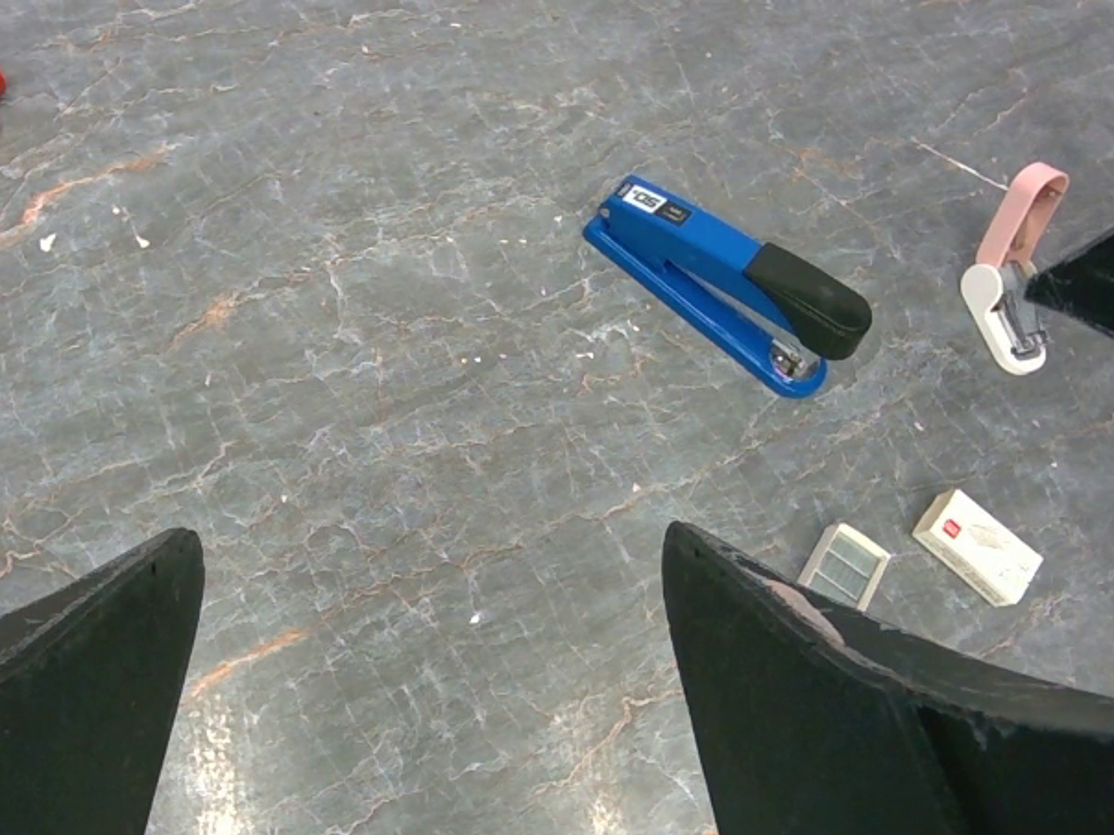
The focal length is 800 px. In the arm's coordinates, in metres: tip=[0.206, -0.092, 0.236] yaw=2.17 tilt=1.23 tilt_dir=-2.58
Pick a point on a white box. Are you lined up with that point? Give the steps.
White box: at (963, 534)
Going straight down, the gripper lands at: (378, 655)
Error right in the image ≈ 0.291 m
Error up in the image ≈ 0.058 m
Image right, in the arm's axes = (cos(yaw), sin(yaw)) = (cos(2.17), sin(2.17)) = (-0.564, 0.826)
Image up, in the arm's axes = (-sin(yaw), cos(yaw)) = (-0.826, -0.564)
Move = error right × image right + error up × image up = 0.291 × (-0.564, 0.826) + 0.058 × (-0.826, -0.564) = (-0.212, 0.208) m
Goal = tip + move = (0.206, -0.092) + (-0.212, 0.208) = (-0.006, 0.116) m
Length of the move = √((-0.212)² + 0.208²) = 0.297 m
Lined up (within 0.02 m)? 0.297 ≥ 0.02, so no
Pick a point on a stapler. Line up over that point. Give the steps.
Stapler: at (767, 305)
Going straight down, the gripper lands at: (378, 655)
Error right in the image ≈ 0.187 m
Error up in the image ≈ 0.165 m
Image right, in the arm's axes = (cos(yaw), sin(yaw)) = (cos(2.17), sin(2.17)) = (-0.564, 0.826)
Image up, in the arm's axes = (-sin(yaw), cos(yaw)) = (-0.826, -0.564)
Move = error right × image right + error up × image up = 0.187 × (-0.564, 0.826) + 0.165 × (-0.826, -0.564) = (-0.242, 0.061) m
Goal = tip + move = (0.206, -0.092) + (-0.242, 0.061) = (-0.036, -0.031) m
Length of the move = √((-0.242)² + 0.061²) = 0.250 m
Lined up before the move (within 0.02 m)? 0.250 ≥ 0.02, so no
